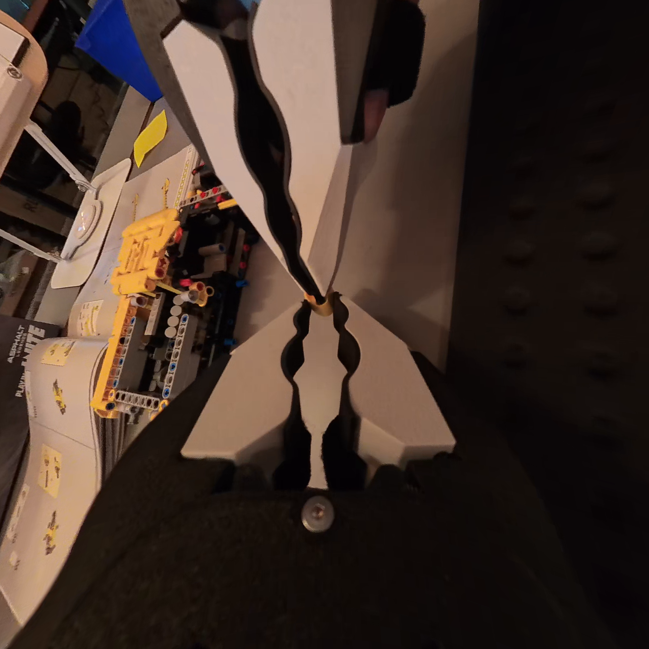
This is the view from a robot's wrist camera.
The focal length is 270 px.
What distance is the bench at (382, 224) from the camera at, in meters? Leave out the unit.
0.173

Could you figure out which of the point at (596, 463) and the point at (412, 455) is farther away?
point at (596, 463)

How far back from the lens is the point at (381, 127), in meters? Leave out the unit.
0.196

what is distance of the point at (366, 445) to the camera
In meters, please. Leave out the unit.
0.070

